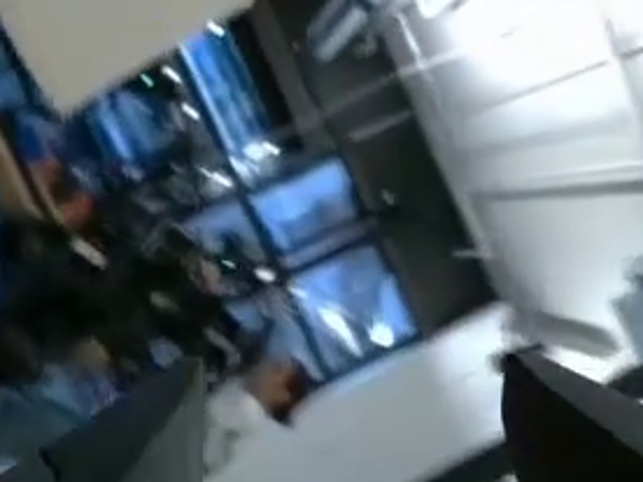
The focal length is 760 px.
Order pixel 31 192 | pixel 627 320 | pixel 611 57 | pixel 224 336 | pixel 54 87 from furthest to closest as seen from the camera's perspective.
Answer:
pixel 627 320 → pixel 611 57 → pixel 31 192 → pixel 224 336 → pixel 54 87

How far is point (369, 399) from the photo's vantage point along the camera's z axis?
4.800 m

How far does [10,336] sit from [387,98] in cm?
415.0

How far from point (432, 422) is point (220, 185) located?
2.050 metres

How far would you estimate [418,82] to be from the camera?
186.70 inches

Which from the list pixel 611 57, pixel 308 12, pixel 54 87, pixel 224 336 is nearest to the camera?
pixel 54 87

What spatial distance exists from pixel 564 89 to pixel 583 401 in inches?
154.85

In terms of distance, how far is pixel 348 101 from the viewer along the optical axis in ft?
15.080

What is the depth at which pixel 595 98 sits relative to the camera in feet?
11.888

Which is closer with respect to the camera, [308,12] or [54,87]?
[54,87]

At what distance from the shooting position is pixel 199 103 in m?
4.292

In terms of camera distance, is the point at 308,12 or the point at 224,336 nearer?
the point at 224,336

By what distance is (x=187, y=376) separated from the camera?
0.097 metres

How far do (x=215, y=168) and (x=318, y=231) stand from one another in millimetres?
728

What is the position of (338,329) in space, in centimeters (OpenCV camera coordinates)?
(10.1, 54.8, 466.3)

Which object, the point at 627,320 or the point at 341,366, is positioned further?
the point at 341,366

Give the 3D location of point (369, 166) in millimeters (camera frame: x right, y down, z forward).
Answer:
(287, -456, 4686)

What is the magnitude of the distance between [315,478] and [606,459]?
4.836 m

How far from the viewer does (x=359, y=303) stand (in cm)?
469.1

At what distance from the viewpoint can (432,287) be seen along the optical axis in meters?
4.872

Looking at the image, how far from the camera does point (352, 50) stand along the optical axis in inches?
180.75

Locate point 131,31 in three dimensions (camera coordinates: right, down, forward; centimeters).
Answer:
(-15.3, -16.8, 60.4)

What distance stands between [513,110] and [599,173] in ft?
2.153
